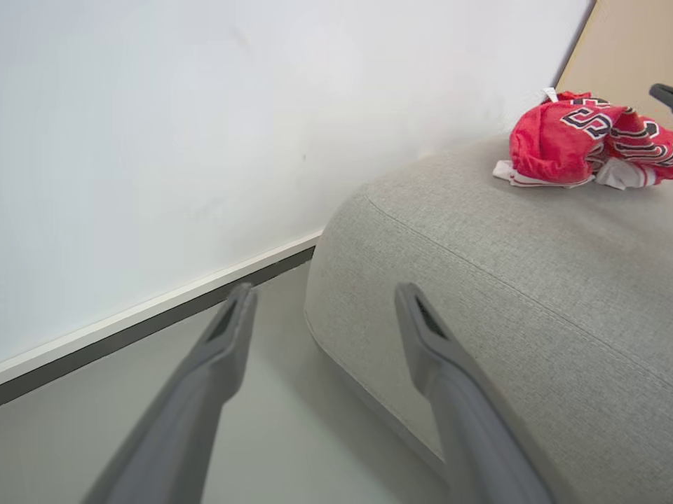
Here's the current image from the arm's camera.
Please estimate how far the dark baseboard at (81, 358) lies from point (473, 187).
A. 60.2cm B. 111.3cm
A. 60.2cm
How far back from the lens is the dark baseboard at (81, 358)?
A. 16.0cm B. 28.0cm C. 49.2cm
C. 49.2cm
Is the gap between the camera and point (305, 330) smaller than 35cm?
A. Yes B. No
B. No
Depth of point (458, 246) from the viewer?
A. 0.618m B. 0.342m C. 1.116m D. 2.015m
B. 0.342m
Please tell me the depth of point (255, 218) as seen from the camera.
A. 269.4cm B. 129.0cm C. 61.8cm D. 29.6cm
C. 61.8cm
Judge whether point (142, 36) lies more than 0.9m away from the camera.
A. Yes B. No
B. No
